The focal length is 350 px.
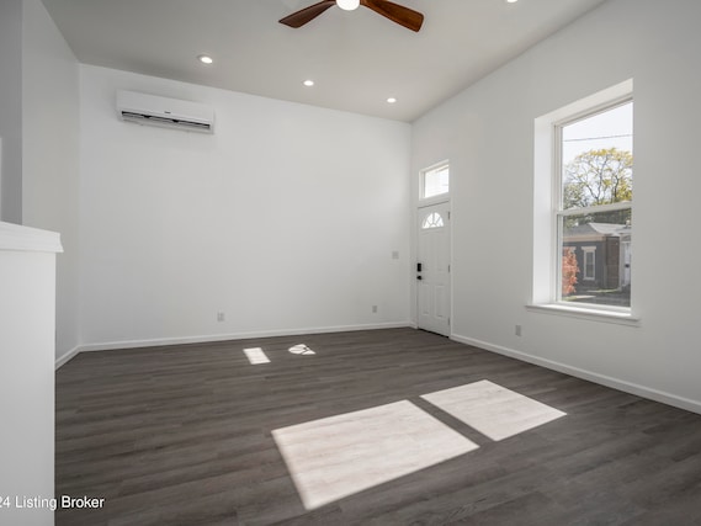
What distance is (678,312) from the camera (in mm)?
2564

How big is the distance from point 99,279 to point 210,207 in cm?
157

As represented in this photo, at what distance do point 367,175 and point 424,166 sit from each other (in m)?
0.92

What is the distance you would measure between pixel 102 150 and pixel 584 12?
5.41 meters

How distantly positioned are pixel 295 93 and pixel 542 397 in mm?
4699

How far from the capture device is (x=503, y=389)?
115 inches

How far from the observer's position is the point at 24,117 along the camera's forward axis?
307 cm

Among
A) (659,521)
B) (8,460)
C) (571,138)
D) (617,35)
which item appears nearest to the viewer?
(8,460)

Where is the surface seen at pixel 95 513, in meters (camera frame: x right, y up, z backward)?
(-1.08, -1.06, -1.52)

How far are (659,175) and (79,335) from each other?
19.8 feet

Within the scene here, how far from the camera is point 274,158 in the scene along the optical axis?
518 cm

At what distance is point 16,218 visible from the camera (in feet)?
9.95

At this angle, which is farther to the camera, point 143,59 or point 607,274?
point 143,59

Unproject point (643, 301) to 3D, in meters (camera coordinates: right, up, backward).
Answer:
(2.36, -0.31, -2.78)

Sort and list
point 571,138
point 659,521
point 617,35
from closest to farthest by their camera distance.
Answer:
1. point 659,521
2. point 617,35
3. point 571,138

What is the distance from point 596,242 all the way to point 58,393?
494cm

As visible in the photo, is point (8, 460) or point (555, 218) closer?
point (8, 460)

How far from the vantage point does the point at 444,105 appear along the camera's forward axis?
16.9ft

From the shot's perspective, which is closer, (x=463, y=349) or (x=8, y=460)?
(x=8, y=460)

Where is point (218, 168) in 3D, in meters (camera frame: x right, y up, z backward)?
(-1.80, 1.30, -4.90)

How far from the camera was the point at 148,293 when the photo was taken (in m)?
4.59

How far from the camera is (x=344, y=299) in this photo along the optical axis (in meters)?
5.59

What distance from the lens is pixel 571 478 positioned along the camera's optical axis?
1.72m
